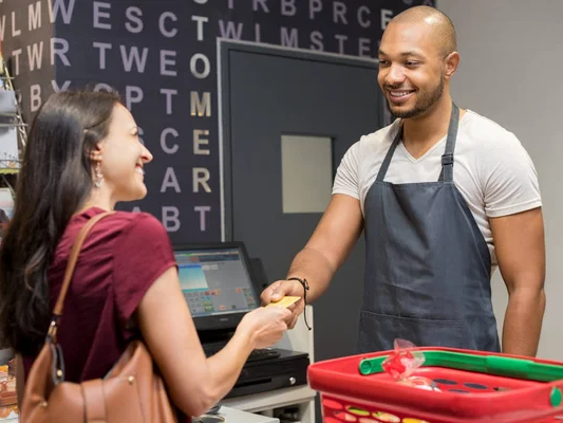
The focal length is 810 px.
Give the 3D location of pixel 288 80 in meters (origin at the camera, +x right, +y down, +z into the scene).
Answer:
(0.04, -0.64, 3.94)

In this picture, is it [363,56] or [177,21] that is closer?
[177,21]

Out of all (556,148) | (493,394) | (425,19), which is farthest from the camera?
(556,148)

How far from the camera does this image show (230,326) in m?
3.18

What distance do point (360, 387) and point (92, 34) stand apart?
8.01 ft

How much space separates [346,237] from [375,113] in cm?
204

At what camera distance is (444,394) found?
108 centimetres

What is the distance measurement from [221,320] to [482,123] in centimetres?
139

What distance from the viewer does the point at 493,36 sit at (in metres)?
4.17

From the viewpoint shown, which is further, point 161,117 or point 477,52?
point 477,52

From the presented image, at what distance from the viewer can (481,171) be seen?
7.10 feet

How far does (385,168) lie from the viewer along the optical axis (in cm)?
234

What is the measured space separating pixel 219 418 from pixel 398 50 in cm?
114

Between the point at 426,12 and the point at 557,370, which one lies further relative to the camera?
the point at 426,12

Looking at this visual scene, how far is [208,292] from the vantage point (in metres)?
3.24

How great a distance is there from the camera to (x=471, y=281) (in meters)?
2.18

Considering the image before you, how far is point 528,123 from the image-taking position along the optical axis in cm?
399

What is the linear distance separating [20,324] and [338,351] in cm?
285

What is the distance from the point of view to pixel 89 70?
3256 millimetres

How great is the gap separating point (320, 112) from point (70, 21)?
1.38m

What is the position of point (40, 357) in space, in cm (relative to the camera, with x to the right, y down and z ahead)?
(-40, 25, 136)

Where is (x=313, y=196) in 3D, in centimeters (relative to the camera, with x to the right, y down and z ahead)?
(16, -8, 408)

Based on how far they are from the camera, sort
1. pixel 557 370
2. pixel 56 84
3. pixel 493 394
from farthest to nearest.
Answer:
pixel 56 84, pixel 557 370, pixel 493 394
